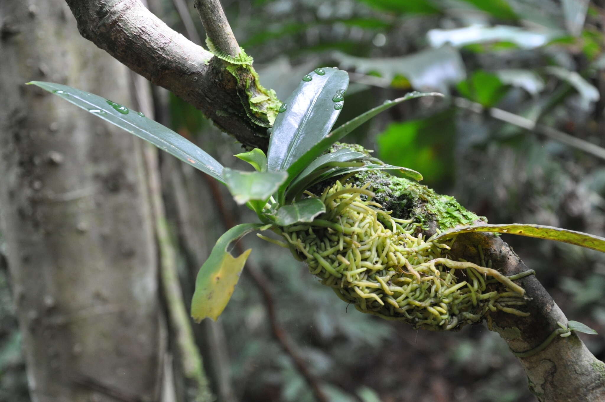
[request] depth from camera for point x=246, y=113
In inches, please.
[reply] 13.0
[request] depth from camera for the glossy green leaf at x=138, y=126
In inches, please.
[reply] 11.7
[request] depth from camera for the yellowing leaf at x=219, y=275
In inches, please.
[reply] 11.6
